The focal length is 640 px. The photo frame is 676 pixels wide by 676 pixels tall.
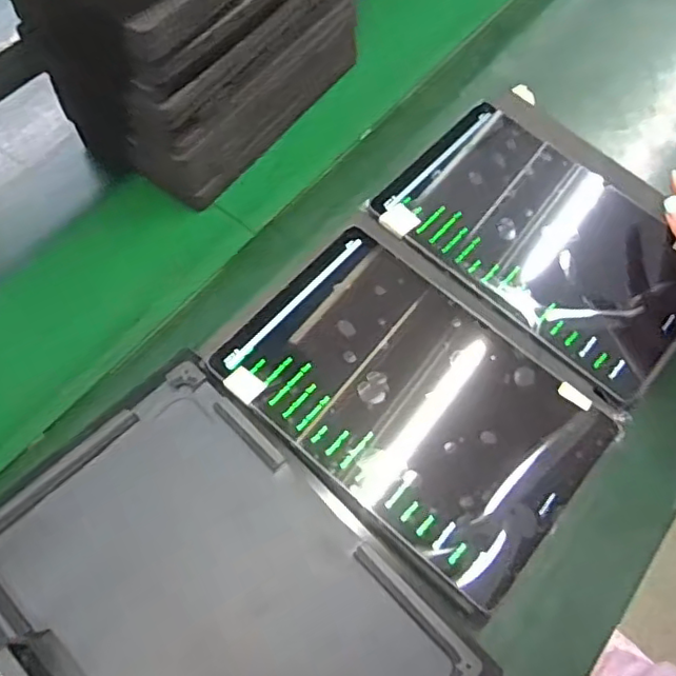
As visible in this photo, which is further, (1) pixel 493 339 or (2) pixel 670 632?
(2) pixel 670 632

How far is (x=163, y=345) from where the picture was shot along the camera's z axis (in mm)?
492

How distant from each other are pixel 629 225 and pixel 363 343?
27.3 cm

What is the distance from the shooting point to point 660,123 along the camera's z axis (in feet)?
2.134

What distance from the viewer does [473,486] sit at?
1.428 feet

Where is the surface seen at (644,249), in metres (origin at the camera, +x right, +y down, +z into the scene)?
(0.268, -0.078, 0.560)

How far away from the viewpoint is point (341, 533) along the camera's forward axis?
42.3 centimetres

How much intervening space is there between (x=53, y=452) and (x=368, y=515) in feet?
0.734

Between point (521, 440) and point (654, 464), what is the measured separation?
0.125m

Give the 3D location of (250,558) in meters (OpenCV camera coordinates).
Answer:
(-0.058, 0.145, 0.420)

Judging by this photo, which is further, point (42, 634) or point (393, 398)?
point (393, 398)

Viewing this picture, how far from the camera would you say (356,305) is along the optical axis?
1.589 ft

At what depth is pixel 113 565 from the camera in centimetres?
40.1

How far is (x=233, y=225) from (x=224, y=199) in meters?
0.030

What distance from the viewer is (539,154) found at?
0.560m

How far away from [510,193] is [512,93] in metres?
0.144

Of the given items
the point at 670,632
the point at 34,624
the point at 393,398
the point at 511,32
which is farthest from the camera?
the point at 670,632

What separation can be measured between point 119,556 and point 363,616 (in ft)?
0.523

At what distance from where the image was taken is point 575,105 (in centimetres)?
64.6

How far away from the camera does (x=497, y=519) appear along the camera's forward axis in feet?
1.393

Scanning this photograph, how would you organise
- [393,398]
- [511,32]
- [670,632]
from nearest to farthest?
1. [393,398]
2. [511,32]
3. [670,632]

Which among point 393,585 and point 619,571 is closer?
point 393,585

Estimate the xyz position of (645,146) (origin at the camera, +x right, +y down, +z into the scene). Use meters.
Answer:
(0.303, -0.188, 0.631)
